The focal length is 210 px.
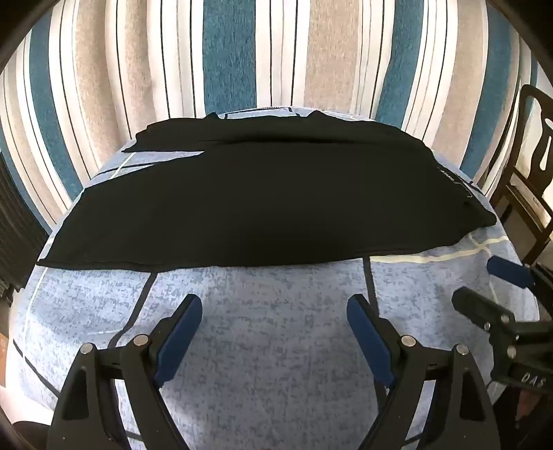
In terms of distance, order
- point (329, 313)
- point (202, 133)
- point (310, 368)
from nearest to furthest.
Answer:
point (310, 368) < point (329, 313) < point (202, 133)

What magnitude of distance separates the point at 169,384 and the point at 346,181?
0.24 meters

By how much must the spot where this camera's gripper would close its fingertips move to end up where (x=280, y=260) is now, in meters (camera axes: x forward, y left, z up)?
(0.024, -0.004, 0.014)

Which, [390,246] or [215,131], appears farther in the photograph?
[215,131]

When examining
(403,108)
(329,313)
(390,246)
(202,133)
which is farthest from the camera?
(403,108)

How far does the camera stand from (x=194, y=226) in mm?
175

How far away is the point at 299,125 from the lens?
0.32 metres

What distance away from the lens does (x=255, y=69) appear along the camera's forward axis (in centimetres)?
38.4

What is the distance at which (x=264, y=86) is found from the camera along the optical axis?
0.42 metres

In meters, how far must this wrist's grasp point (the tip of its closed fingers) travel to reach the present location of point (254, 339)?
0.04

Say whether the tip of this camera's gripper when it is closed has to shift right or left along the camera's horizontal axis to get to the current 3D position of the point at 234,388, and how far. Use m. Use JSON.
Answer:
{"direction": "left", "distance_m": 0.022}

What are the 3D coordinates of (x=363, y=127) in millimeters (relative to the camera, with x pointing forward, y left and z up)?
(343, -168, 195)

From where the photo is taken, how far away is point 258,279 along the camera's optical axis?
0.477 ft

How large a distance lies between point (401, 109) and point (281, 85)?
13.37 inches

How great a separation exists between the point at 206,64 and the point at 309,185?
45.3 cm

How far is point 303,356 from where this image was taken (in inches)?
4.29

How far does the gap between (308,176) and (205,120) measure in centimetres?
25.1

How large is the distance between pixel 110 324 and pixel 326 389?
0.15m

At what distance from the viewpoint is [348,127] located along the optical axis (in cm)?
33.0

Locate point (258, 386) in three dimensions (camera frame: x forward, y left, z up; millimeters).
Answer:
(96, 9, -86)

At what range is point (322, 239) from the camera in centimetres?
16.7

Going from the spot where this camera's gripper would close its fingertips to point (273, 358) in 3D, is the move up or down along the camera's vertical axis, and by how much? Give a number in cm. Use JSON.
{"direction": "down", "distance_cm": 3.8}

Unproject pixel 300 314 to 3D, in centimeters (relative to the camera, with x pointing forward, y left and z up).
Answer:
(12.8, -1.6, -5.2)

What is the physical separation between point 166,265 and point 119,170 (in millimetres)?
233

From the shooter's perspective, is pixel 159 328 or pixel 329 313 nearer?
pixel 159 328

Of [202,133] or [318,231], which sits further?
[202,133]

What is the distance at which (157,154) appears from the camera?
28.7 centimetres
